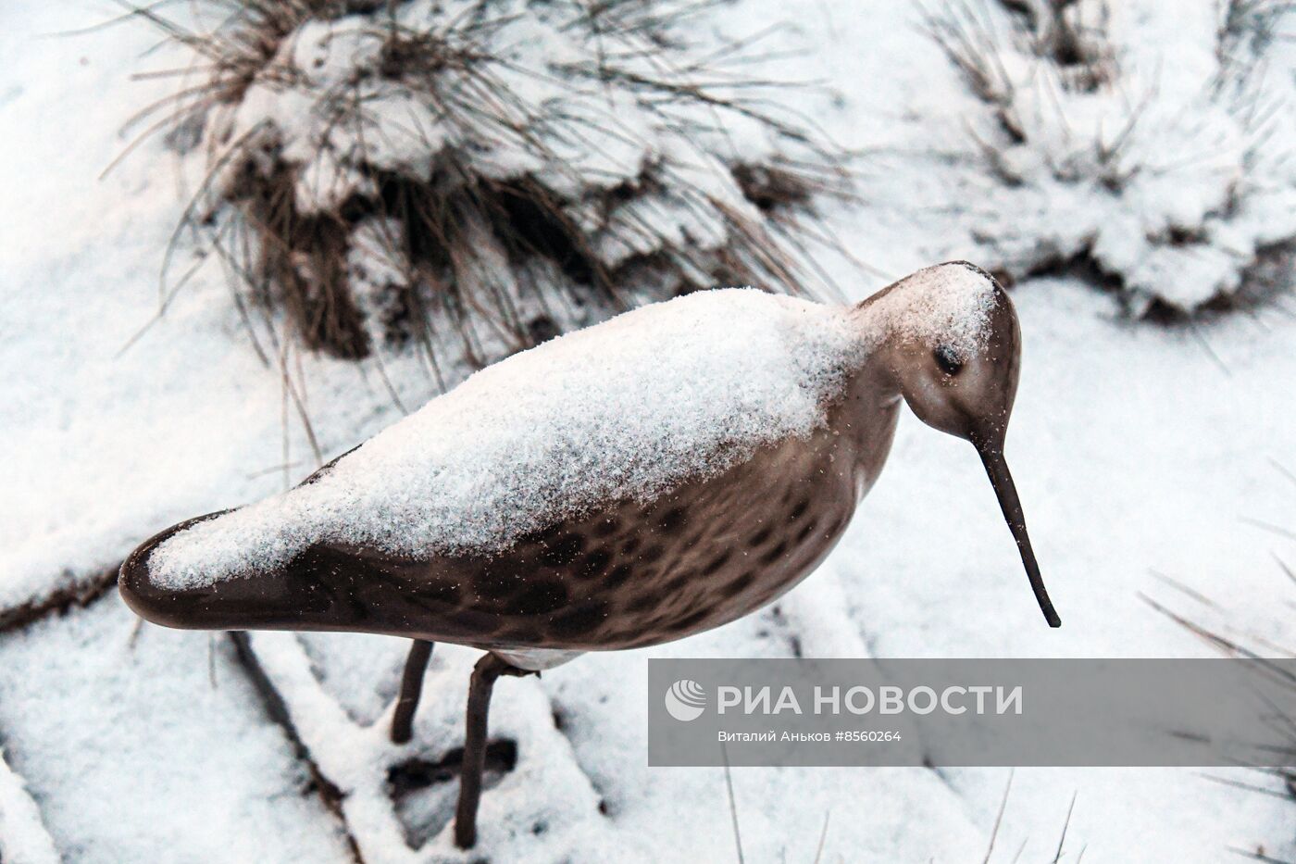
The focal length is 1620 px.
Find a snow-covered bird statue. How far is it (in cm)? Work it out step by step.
Location: (606, 482)
Edges: (140, 612), (1015, 353)
Span in pixels = √((1015 − 140)² + (612 − 353)²) = 913 px
Actual span ≈ 27.0 cm
Depth = focal length × actual span ÷ span in pixels = 1620 × 27.0 ÷ 913 = 47.9 cm
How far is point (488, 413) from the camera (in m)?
0.48
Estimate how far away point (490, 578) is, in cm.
46.6
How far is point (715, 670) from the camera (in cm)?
68.5
